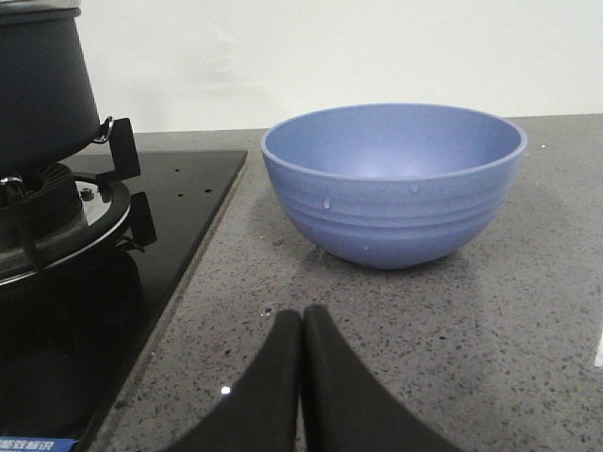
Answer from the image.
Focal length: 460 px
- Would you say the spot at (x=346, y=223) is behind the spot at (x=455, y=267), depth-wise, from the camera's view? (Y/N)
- N
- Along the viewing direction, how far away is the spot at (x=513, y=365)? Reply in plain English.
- Maybe 20.4 centimetres.
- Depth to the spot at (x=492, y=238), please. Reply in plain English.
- Estimated at 30.4 centimetres.
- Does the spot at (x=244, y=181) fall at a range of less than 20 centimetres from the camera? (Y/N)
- N
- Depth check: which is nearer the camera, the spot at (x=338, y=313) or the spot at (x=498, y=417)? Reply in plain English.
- The spot at (x=498, y=417) is the nearer one.
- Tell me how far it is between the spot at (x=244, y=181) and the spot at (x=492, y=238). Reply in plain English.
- Approximately 22.0 centimetres.
